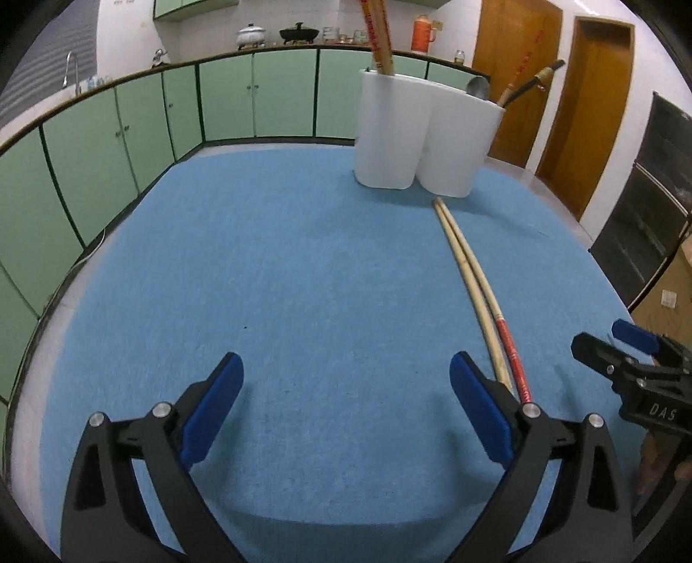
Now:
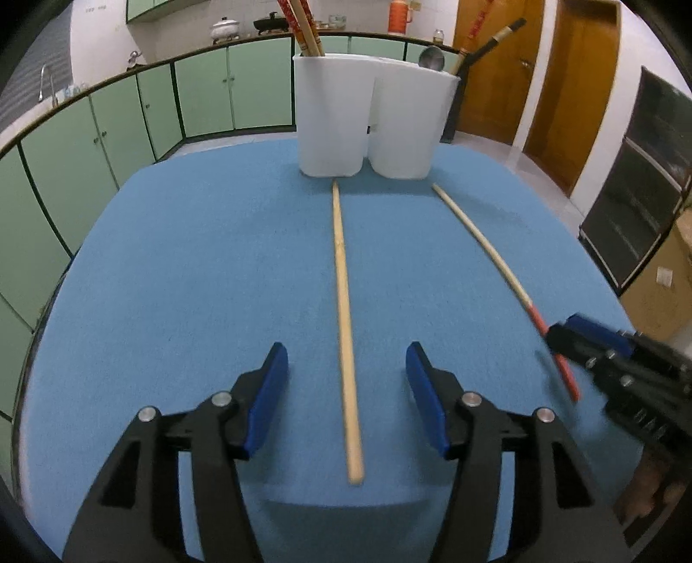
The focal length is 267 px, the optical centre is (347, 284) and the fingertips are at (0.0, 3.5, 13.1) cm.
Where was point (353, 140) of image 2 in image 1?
[409, 156]
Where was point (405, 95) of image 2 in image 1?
[458, 120]
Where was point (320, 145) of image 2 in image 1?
[379, 159]
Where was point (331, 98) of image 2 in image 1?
[396, 115]
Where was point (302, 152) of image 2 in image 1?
[361, 164]
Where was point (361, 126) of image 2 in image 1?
[417, 145]
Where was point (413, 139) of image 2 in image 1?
[459, 161]
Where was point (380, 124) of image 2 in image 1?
[432, 144]
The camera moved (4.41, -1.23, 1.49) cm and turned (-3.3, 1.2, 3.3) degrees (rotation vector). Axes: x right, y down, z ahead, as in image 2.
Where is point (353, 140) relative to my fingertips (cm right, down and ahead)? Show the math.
Same point in image 1: (409, 156)
Lens distortion: too large to triangulate
Depth ~ 22.7 cm
Right of the camera ~ 0.6 cm
Down from the camera ~ -13.7 cm
From the fingertips = (right, down, depth) - fingertips = (0.6, -13.7, 22.7) - (0.0, 3.5, 13.1) = (0.6, -17.2, 9.6) cm
Would closing now pinch that exact spot? no
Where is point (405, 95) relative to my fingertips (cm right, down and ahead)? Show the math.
Same point in image 1: (458, 120)
Lens distortion: too large to triangulate
Depth ~ 18.9 cm
Right of the camera ~ 5.2 cm
Down from the camera ~ -16.9 cm
From the fingertips = (right, down, depth) - fingertips = (5.2, -16.9, 18.9) - (0.0, 3.5, 13.1) = (5.2, -20.4, 5.8) cm
Would closing now pinch that exact spot? no
